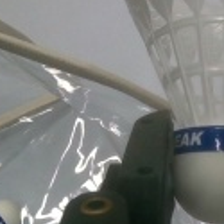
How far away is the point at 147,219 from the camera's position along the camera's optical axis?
76 mm

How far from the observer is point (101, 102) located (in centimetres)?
37.0

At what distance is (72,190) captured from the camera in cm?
33.6

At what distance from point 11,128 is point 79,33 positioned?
0.379ft

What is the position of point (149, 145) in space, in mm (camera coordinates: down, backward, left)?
(8, -88, -9)

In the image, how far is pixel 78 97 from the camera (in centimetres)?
36.9

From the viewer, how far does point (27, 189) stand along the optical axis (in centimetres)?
33.6

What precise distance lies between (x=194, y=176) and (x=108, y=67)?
0.996 ft

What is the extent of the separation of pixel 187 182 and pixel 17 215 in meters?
0.251

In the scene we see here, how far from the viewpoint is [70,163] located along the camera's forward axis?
346 mm

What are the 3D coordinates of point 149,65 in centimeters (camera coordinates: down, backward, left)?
(-4.6, -38.9, -3.9)

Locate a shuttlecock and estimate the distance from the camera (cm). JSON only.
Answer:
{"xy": [217, 51], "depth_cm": 8.7}

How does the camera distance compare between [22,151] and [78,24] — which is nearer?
[22,151]

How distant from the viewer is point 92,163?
34.7 cm

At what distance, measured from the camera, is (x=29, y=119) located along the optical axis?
35.6cm

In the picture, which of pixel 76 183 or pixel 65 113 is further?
pixel 65 113

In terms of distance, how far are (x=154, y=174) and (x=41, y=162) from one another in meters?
0.279

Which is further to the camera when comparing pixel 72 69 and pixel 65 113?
pixel 65 113
